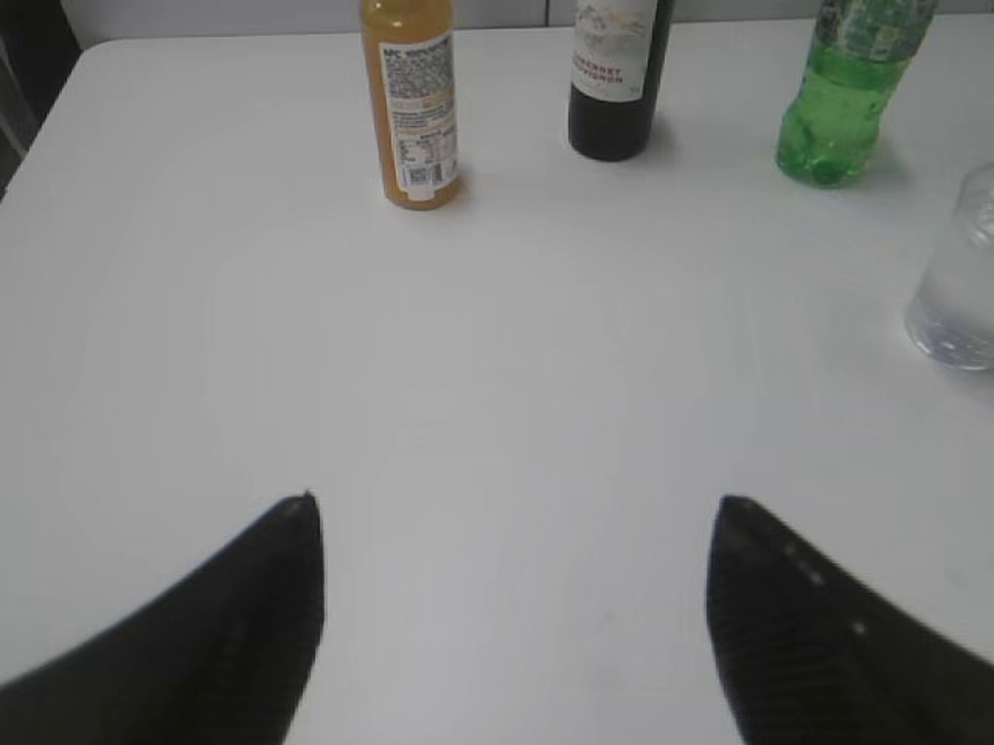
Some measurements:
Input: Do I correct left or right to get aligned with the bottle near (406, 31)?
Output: left
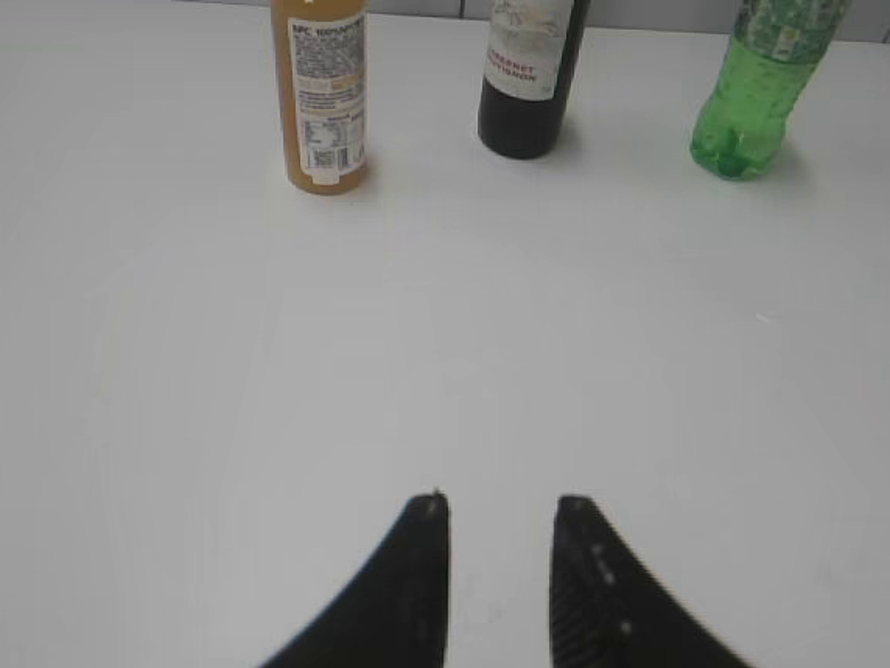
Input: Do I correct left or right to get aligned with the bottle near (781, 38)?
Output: right
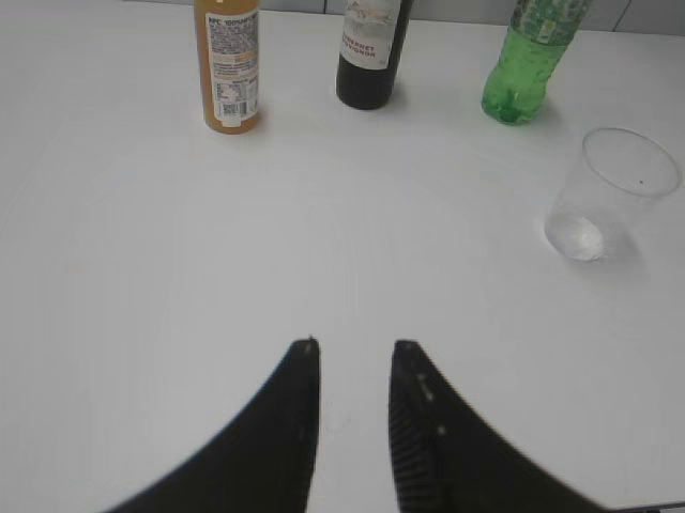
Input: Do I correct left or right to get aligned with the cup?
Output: right
